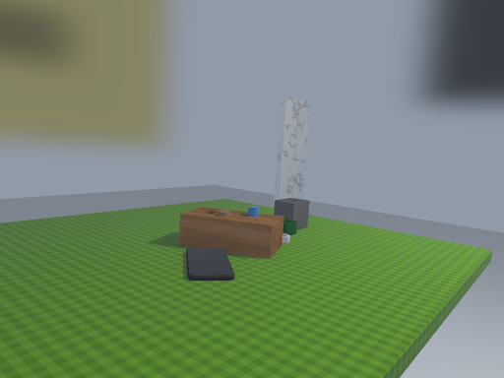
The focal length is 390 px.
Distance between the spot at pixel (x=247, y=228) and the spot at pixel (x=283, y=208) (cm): 25.4
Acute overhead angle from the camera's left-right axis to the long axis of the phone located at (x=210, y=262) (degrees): 79
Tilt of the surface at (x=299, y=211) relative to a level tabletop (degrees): 90
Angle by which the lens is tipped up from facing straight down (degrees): 83
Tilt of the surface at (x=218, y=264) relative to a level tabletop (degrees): 0
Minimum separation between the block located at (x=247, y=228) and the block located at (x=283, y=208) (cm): 14.1
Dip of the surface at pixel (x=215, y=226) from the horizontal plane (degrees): 90
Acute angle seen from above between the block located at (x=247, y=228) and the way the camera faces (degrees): 73
